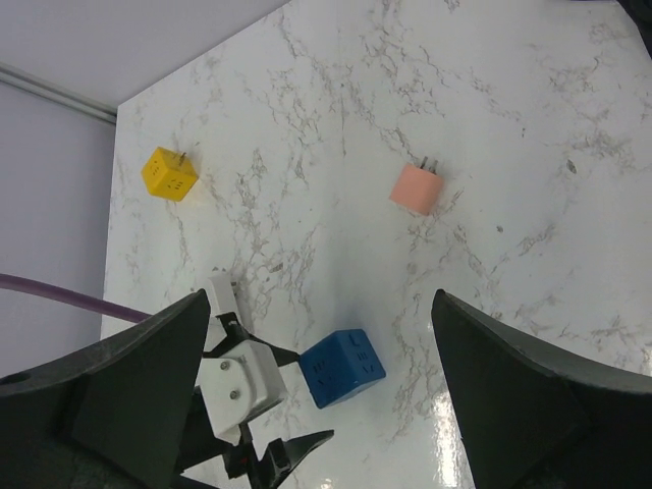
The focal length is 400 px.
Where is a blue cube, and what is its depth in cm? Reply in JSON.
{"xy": [340, 367], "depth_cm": 39.4}
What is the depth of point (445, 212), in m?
0.41
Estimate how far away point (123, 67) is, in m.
0.75
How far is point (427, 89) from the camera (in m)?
0.45
